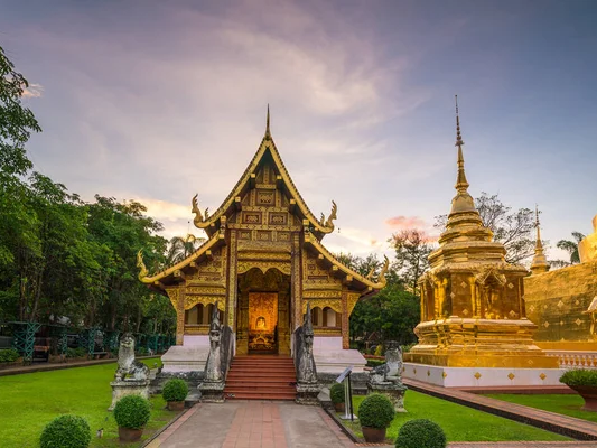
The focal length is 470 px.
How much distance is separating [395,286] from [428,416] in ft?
87.5

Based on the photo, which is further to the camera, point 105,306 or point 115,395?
point 105,306

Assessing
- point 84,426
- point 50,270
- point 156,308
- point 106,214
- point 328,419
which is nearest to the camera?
point 84,426

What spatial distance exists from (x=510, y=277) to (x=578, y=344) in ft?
11.9

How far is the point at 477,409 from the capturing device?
10518 millimetres

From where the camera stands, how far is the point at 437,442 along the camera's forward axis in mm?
5271

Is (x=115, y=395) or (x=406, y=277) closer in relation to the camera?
(x=115, y=395)

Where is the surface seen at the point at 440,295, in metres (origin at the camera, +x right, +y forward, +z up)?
(4.96, 16.49, -2.48)

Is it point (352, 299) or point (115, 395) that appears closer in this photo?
point (115, 395)

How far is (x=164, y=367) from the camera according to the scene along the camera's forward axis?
13.6m

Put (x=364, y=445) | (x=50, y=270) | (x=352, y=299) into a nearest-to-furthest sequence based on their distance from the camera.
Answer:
(x=364, y=445), (x=352, y=299), (x=50, y=270)

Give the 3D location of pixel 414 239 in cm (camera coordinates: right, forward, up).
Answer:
(896, 3633, -116)

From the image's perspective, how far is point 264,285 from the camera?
18113mm

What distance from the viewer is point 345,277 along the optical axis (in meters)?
14.6

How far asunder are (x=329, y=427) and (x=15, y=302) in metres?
27.3

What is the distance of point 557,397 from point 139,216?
3236 centimetres

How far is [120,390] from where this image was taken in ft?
32.7

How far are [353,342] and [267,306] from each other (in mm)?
28357

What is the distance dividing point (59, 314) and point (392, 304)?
2200 cm

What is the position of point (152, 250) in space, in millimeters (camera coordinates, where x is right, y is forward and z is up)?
(-10880, 34735, -1966)

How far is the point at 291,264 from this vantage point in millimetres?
14960

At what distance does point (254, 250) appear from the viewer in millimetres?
14860

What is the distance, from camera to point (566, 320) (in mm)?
17870
